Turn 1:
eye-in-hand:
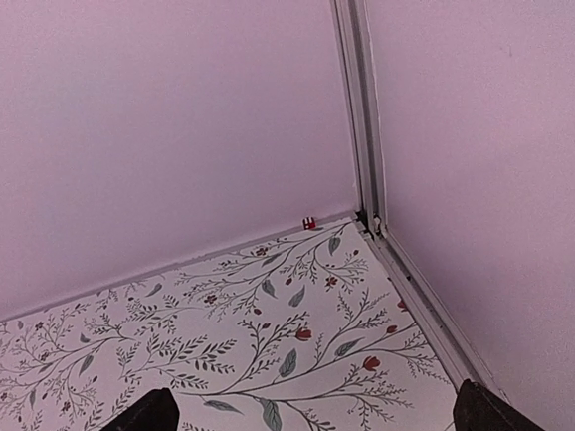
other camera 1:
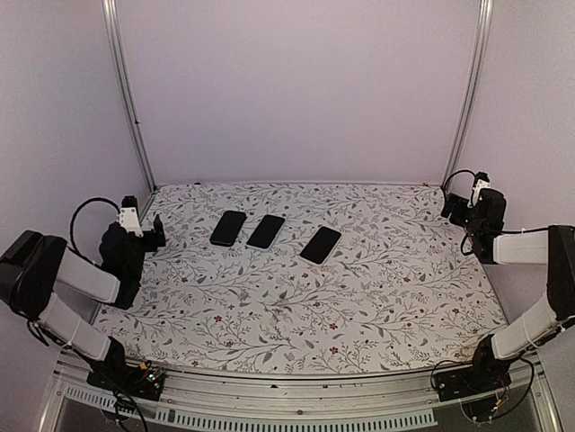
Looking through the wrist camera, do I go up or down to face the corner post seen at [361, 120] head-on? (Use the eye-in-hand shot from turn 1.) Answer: up
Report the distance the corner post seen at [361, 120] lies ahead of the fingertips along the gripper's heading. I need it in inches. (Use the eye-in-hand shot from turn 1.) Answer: 14.1 inches
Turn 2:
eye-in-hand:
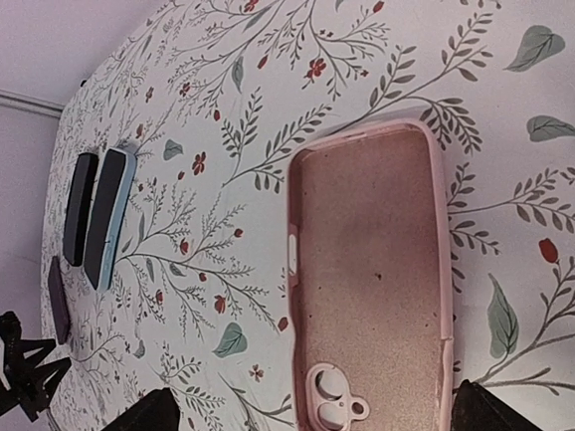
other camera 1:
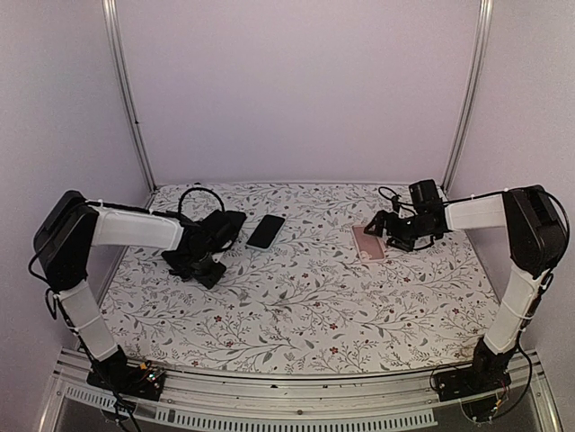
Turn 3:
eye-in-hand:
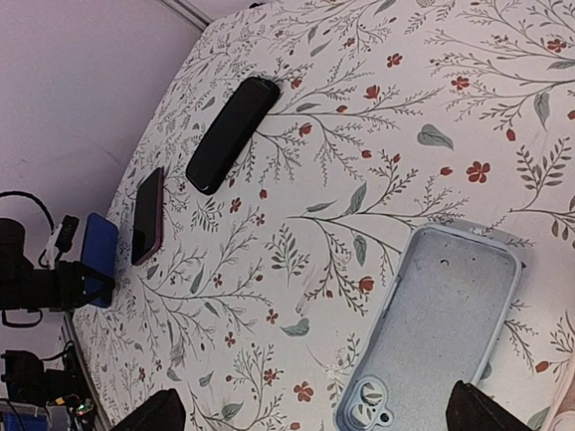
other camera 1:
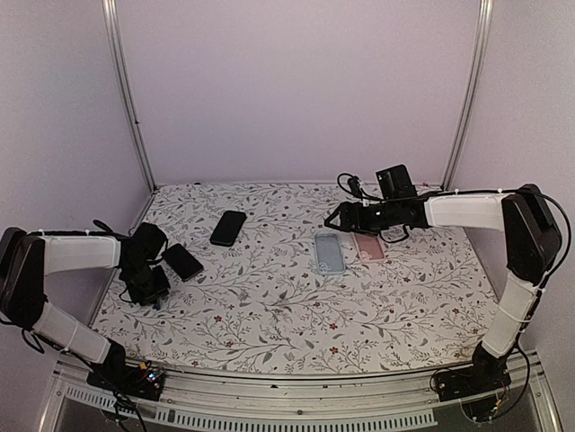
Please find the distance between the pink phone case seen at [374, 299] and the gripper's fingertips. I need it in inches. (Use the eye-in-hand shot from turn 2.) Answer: 2.4 inches
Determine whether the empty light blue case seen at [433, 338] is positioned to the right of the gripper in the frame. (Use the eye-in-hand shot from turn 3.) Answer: yes
